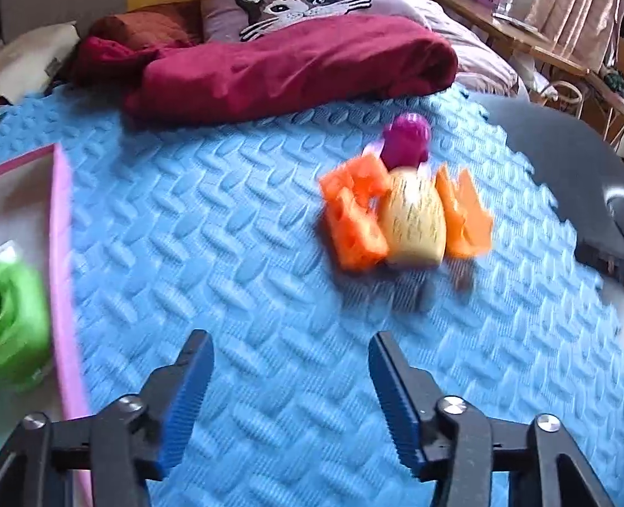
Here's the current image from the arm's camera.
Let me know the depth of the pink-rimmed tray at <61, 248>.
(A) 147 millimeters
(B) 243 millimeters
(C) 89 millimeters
A
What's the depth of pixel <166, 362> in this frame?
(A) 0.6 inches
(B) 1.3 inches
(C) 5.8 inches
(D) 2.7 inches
C
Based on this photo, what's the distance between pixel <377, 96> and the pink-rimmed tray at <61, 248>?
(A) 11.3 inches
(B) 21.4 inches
A
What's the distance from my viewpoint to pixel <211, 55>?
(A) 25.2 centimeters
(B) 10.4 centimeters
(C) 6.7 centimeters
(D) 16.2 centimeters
A
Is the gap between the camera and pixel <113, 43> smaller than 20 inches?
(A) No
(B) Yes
B
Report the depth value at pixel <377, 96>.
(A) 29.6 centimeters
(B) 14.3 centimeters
A
